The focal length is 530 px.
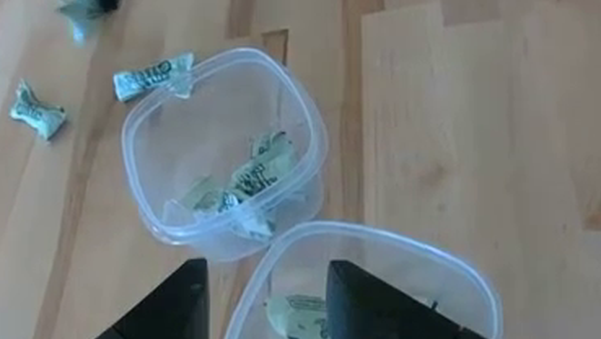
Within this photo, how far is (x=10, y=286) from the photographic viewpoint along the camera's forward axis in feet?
0.925

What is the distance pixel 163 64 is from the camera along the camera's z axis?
0.322 m

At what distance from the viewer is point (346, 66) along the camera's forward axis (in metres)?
0.304

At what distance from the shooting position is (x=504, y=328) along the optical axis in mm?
218

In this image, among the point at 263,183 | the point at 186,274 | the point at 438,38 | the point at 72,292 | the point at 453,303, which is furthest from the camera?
the point at 438,38

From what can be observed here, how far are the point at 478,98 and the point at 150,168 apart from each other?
7.02 inches

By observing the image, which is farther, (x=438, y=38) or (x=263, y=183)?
(x=438, y=38)

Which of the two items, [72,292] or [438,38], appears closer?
[72,292]

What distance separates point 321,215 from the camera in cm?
26.0

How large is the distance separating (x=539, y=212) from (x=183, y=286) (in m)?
0.192

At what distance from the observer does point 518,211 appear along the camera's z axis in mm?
241

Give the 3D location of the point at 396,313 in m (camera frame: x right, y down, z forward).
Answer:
(0.014, 0.022, 0.081)

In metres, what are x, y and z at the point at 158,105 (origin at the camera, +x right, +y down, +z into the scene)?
(-0.090, -0.041, 0.325)

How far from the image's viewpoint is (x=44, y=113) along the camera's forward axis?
33.4 centimetres

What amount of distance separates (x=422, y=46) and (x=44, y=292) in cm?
24.8

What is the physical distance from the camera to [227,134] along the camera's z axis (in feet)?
0.984

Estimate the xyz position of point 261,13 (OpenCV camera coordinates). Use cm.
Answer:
(-2.6, -10.0, 34.3)

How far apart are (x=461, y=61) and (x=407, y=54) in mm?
28

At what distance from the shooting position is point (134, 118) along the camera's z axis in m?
0.323

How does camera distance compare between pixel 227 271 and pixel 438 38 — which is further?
pixel 438 38

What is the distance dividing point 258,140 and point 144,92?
0.311 ft

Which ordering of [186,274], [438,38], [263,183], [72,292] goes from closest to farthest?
[186,274] → [263,183] → [72,292] → [438,38]

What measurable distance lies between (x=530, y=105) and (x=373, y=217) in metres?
0.090
